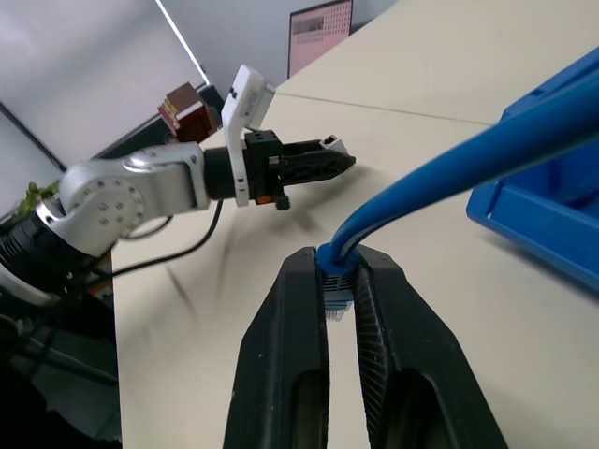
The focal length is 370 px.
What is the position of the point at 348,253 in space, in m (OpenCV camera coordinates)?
(0.012, 0.006, 0.080)

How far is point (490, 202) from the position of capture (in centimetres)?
19.6

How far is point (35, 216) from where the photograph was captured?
0.883 ft

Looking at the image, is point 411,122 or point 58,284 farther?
point 411,122

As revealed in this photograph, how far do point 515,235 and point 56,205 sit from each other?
0.302 meters

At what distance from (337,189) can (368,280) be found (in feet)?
0.915

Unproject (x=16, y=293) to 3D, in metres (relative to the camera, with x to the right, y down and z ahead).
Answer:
(-0.206, 0.051, 0.270)

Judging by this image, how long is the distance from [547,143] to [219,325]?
280mm

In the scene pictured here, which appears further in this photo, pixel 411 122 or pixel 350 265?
pixel 411 122

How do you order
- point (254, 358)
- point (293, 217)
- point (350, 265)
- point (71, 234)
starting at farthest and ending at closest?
1. point (293, 217)
2. point (71, 234)
3. point (350, 265)
4. point (254, 358)

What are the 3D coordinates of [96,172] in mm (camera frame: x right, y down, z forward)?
(-143, -37, 264)

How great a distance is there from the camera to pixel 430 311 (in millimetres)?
68

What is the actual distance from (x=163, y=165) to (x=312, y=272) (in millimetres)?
241

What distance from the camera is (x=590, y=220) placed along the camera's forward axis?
0.513ft

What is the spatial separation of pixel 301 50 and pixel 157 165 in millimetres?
952

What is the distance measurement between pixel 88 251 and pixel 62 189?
0.049 meters

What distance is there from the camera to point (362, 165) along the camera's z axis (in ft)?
1.175

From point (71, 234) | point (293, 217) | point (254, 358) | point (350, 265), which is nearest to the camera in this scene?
point (254, 358)

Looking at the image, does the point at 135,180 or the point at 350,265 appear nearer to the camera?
the point at 350,265

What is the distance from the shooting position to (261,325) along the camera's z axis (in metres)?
0.068

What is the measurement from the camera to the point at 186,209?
31.5cm

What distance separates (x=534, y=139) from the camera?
0.043m

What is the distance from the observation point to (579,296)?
0.177 metres
